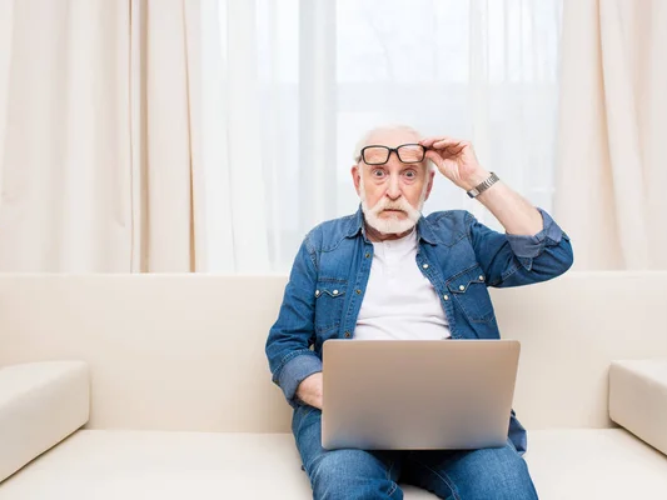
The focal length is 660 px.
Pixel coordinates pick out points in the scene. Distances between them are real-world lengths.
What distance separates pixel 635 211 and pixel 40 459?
1840 mm

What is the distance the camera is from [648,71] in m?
2.18

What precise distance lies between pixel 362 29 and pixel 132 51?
30.8 inches

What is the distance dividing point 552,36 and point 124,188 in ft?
5.04

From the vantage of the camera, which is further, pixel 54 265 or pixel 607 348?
pixel 54 265

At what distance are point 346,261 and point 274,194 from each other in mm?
777

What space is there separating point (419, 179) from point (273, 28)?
3.28 feet

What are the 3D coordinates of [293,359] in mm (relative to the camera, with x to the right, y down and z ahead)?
(-88, 240, 1452)

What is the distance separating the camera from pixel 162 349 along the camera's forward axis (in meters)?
1.70

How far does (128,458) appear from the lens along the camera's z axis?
58.7 inches

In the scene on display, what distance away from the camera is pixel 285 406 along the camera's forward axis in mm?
1684

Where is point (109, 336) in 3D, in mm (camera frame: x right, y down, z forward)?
(-576, 224, 1706)

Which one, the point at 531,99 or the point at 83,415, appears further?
the point at 531,99

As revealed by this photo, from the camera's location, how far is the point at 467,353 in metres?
1.13

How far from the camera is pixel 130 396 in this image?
5.57ft

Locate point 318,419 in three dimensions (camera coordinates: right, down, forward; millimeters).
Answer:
(-32, 363, 1415)

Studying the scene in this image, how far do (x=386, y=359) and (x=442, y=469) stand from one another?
12.3 inches

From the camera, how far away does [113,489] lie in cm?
131

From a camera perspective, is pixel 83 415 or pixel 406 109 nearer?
pixel 83 415

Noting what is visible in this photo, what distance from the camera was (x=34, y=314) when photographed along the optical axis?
5.61ft

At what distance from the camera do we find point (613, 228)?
2.21m
